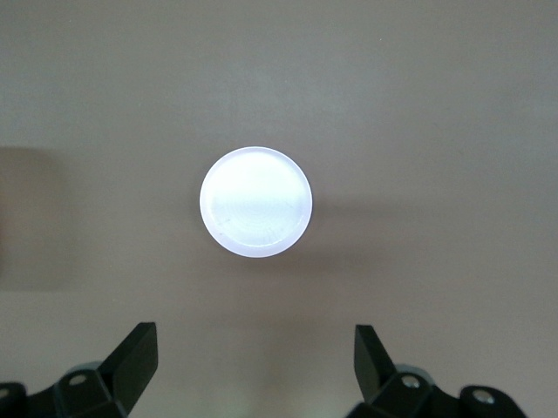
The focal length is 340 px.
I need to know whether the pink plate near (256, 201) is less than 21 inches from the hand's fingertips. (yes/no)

Yes.

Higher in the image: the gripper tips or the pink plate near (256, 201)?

The pink plate near (256, 201).

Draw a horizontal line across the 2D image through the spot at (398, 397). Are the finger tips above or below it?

Above.

